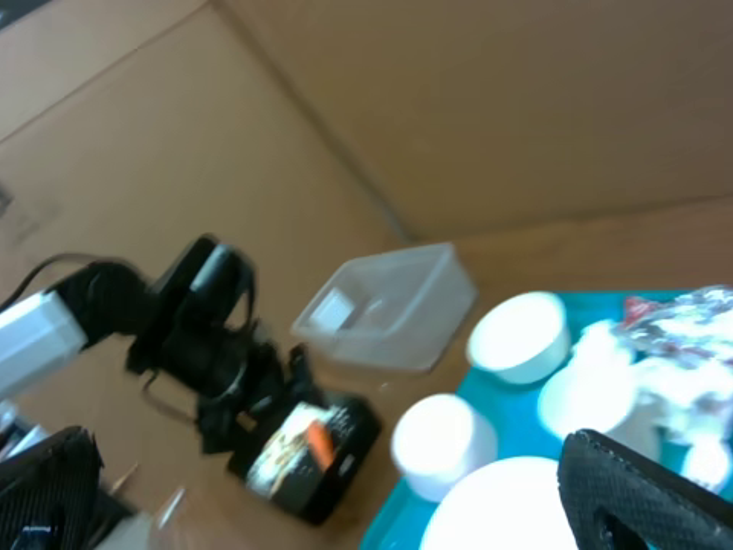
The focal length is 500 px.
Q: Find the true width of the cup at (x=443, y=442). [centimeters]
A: 10.3 centimeters
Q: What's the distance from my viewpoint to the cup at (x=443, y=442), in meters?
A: 0.515 meters
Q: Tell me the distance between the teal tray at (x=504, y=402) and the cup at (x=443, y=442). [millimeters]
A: 105 millimeters
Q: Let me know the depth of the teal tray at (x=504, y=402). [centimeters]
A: 57.2 centimeters
